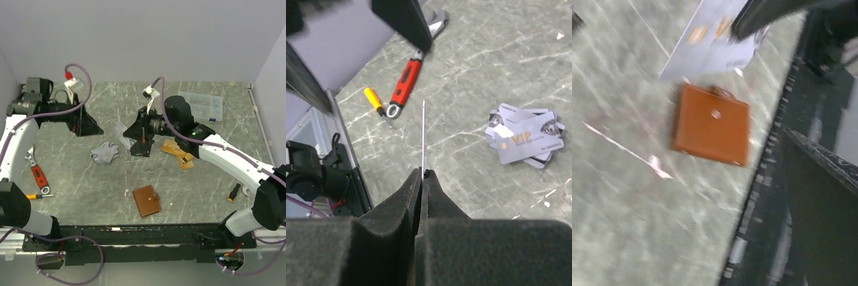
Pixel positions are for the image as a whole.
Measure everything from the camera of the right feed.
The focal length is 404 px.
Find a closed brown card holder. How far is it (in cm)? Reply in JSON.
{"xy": [712, 124], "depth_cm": 47.5}
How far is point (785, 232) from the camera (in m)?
0.507
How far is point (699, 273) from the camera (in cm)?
43.7
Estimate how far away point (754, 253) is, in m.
0.480
